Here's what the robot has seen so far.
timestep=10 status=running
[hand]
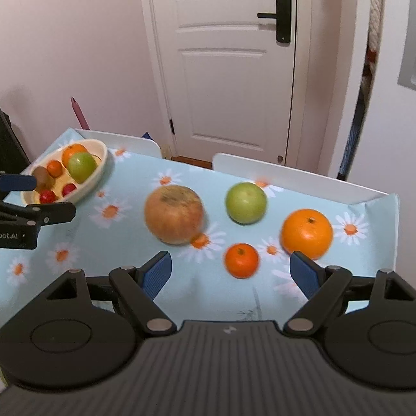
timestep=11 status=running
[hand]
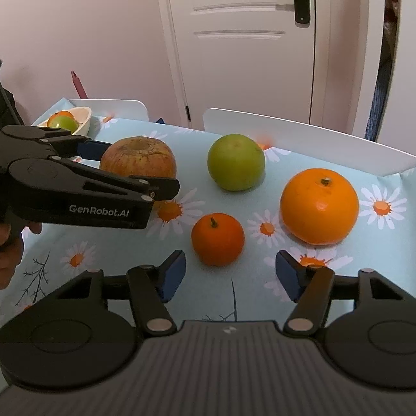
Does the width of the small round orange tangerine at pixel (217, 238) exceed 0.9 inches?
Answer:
Yes.
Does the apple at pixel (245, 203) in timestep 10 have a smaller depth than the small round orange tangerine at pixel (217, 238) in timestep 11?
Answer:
No.
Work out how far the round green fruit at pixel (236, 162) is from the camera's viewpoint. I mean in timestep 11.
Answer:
~8 inches.
